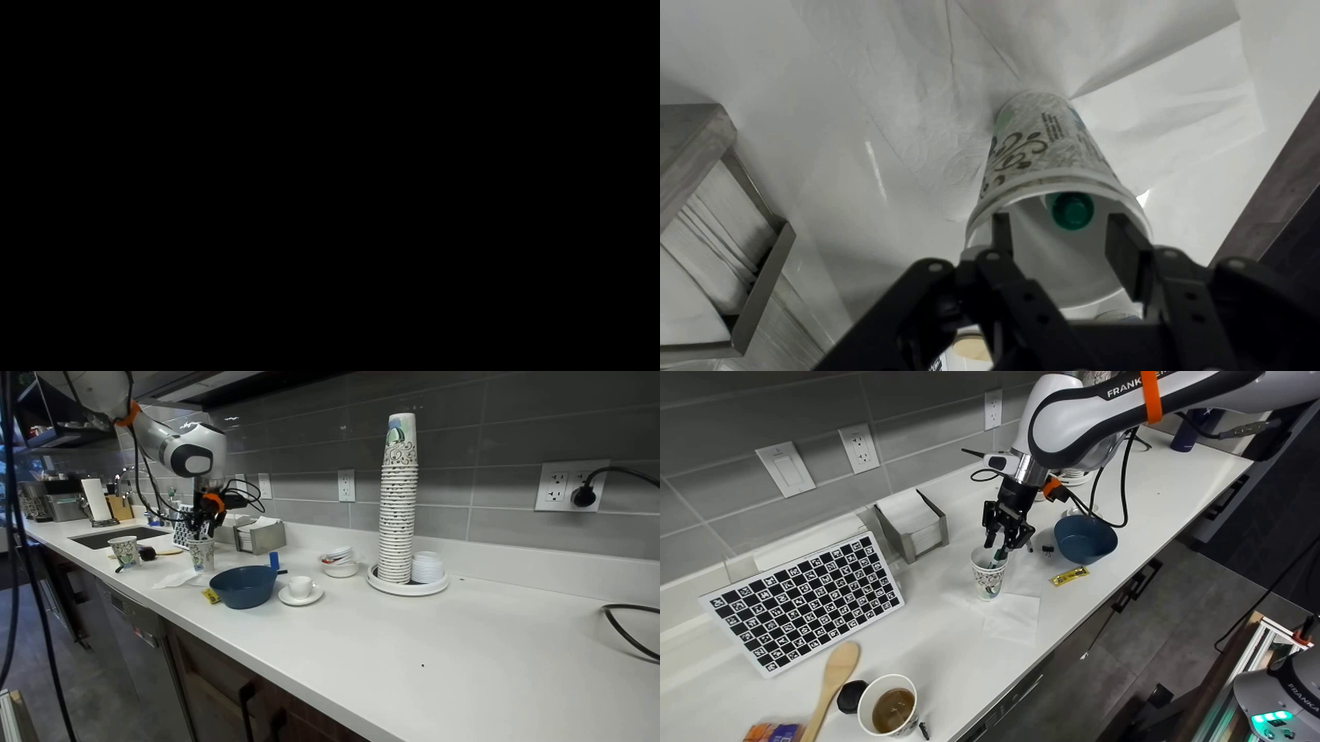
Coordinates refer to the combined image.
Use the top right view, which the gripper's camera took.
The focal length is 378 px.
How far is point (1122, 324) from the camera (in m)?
0.096
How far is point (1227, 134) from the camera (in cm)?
28.8
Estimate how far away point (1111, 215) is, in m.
0.164
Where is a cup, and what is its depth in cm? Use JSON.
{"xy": [1042, 151], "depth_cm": 17.9}
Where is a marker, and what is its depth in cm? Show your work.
Pixel: (1072, 210)
Endpoints: (1049, 211), (1093, 211)
Size in pixels = 1093 − 1049 = 44 px
Real size ≈ 2.1 cm
Distance = focal length × real size / size in pixels = 378 × 2.1 / 44 = 18.0 cm
